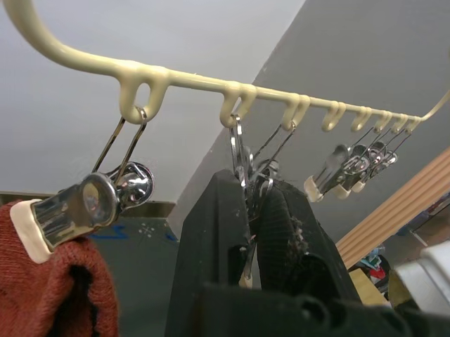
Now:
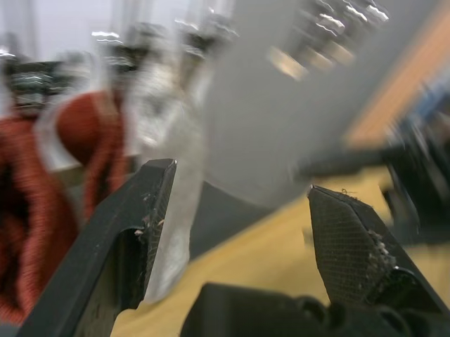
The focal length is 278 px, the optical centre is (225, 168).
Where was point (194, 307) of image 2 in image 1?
on the gripper
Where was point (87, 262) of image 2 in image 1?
on the gripper
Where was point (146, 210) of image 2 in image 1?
on the gripper
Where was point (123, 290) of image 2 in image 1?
on the gripper
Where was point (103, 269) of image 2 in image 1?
on the gripper
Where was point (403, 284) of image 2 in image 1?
on the gripper
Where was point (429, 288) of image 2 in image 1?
on the gripper
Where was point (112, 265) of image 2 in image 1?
on the gripper
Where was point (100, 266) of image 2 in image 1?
on the gripper
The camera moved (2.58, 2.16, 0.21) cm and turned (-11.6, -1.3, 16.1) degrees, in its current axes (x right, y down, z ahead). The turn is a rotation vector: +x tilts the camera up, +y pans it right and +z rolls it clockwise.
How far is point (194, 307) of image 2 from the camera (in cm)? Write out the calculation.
Same point in image 1: it moves with the camera, so can't triangulate
Estimated depth ≈ 5.6 cm
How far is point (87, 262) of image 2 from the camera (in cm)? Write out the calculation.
Same point in image 1: it moves with the camera, so can't triangulate
Estimated depth ≈ 5.7 cm
